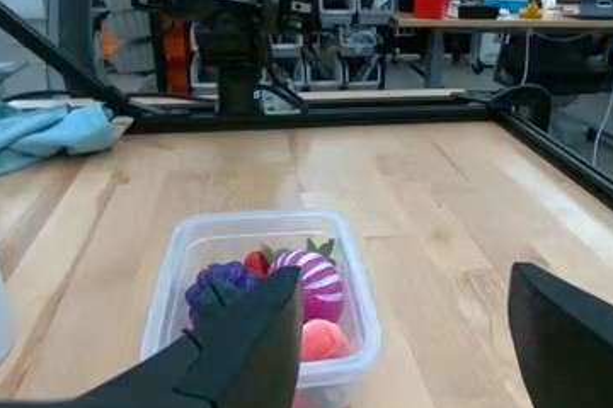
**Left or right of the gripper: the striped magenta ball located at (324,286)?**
Left.

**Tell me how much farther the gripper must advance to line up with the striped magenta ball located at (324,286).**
19.9 cm.

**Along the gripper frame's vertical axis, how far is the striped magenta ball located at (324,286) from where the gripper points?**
11.5 cm down.

